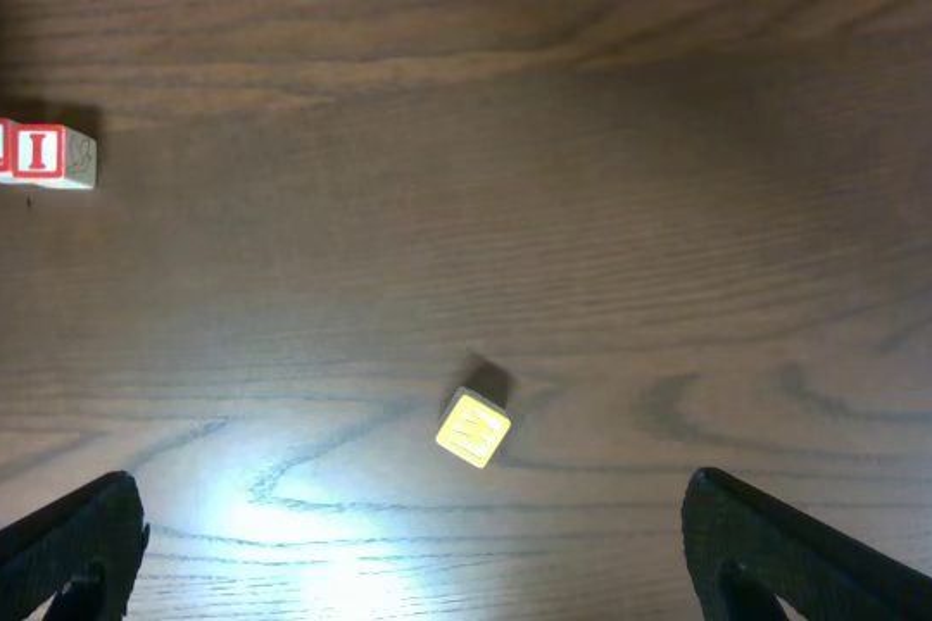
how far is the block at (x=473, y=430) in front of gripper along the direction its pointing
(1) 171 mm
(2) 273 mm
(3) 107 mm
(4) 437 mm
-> (1) 171 mm
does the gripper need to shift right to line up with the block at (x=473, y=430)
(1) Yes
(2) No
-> (1) Yes
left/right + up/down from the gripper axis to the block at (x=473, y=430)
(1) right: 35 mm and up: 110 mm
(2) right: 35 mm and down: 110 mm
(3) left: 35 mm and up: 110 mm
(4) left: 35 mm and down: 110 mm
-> (2) right: 35 mm and down: 110 mm
